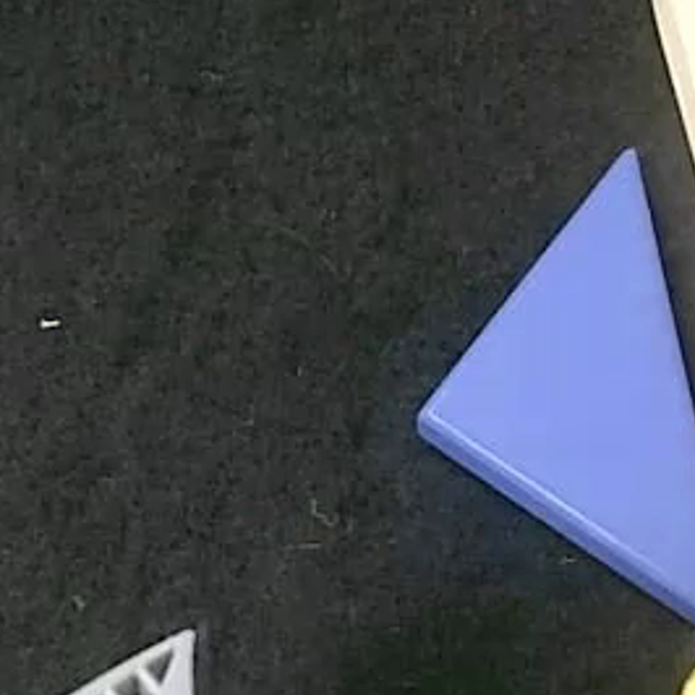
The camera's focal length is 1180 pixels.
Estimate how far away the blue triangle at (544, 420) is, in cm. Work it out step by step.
True size ≈ 3.3 cm
Opposite edges: (431, 446), (691, 387)
Size in the image = √((691 − 431)² + (446 − 387)²) = 267 px
Distance = focal length × true size ÷ size in the image = 1180 × 3.3 ÷ 267 = 14.6 cm
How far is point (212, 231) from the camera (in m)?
0.171
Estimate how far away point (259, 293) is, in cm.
16.7
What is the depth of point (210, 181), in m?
0.173
